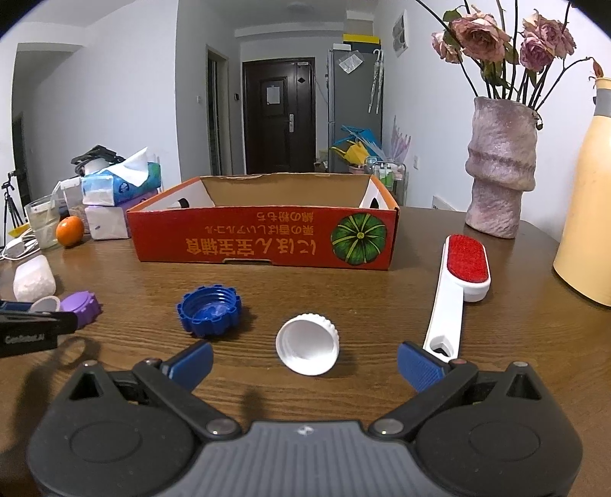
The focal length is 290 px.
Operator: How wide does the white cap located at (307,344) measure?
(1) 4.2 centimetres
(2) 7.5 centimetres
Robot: (1) 4.2 centimetres
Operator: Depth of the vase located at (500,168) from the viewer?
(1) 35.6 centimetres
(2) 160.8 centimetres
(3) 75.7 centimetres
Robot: (1) 35.6 centimetres
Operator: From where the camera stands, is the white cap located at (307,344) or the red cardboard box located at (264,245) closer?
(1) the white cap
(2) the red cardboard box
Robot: (1) the white cap
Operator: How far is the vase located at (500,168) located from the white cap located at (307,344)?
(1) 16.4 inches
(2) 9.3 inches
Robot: (1) 16.4 inches
